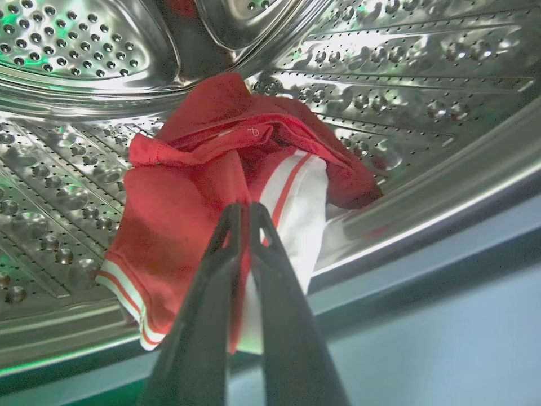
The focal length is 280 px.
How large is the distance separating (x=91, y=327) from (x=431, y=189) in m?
0.196

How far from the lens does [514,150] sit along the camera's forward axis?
0.430 feet

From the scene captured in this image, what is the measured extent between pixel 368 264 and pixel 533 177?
8.2 centimetres

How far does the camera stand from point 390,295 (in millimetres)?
150

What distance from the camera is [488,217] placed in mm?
133

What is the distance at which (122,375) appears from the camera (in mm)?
135

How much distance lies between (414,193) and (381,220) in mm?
24

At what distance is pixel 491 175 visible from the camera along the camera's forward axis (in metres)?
0.134

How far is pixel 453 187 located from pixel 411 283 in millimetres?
54

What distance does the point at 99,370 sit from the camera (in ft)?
0.430

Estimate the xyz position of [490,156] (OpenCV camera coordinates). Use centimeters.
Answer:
(10.7, -2.3, 13.9)

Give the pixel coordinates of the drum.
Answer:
(32,185)

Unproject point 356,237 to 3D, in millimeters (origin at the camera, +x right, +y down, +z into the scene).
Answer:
(49, 20, 163)

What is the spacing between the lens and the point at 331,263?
162 millimetres

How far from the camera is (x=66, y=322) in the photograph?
0.133 m
